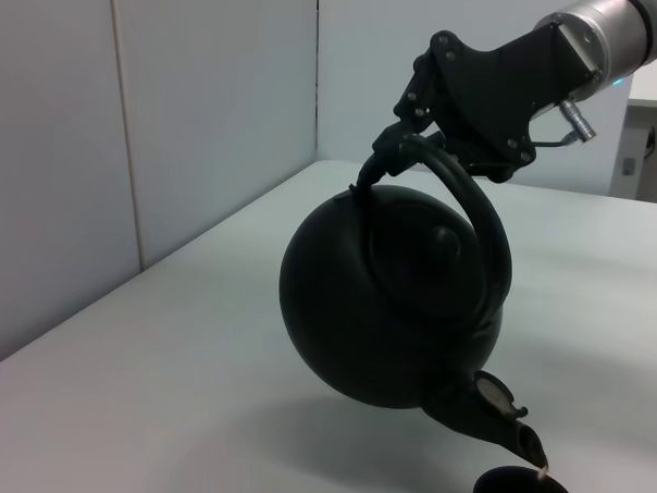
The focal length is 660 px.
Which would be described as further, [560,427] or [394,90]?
[394,90]

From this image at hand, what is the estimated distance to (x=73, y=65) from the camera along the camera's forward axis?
0.51m

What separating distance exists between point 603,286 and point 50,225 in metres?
0.48

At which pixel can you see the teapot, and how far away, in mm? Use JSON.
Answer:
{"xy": [387, 300], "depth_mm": 330}

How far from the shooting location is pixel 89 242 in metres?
0.56

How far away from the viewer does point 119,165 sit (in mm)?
575

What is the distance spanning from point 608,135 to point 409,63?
0.864ft

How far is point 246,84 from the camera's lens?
2.446 ft

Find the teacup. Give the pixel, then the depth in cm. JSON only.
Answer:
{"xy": [523, 492], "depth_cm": 34.4}

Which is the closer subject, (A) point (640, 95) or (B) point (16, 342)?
(B) point (16, 342)

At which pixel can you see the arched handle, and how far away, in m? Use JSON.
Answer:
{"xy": [476, 208], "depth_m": 0.308}

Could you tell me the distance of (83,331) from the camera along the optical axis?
533 millimetres

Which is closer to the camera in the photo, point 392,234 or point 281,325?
point 392,234

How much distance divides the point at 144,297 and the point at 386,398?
0.31m

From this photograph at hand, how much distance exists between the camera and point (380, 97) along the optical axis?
902 mm

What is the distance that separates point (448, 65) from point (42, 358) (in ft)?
1.18

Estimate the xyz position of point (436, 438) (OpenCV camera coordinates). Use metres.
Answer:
(0.069, 0.123, 0.426)

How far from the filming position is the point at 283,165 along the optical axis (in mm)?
870

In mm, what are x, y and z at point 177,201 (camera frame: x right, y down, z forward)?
(-151, -45, 664)

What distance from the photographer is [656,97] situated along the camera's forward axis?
1.64 m
